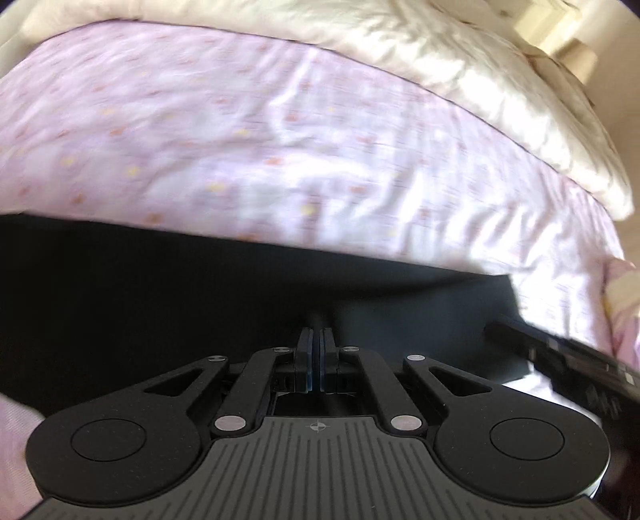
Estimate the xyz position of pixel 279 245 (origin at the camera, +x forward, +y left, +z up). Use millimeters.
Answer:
(244, 34, 16)

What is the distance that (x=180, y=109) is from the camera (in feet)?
0.892

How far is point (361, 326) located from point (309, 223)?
0.101 meters

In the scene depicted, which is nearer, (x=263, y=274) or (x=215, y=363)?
(x=215, y=363)

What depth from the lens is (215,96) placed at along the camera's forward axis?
29.3cm

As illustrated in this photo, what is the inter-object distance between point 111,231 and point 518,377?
44.5cm

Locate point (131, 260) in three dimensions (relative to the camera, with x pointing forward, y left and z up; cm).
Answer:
(19.9, 14.9, 0.2)

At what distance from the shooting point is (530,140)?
0.465m

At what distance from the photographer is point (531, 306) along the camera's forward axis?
321mm

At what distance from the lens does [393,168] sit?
12.82 inches

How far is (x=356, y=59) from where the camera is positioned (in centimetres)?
40.4

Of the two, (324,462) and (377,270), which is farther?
(377,270)

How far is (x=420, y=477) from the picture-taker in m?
0.041

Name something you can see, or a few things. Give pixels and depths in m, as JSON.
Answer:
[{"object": "cream duvet", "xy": [440, 60], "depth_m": 0.380}, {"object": "pink patterned bed sheet", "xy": [280, 160], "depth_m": 0.280}, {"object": "black pants", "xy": [160, 296], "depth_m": 0.198}]

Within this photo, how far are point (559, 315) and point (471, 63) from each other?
0.457m

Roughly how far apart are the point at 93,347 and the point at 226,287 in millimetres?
120

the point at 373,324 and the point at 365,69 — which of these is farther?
the point at 365,69

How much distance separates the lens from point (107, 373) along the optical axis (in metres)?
0.164
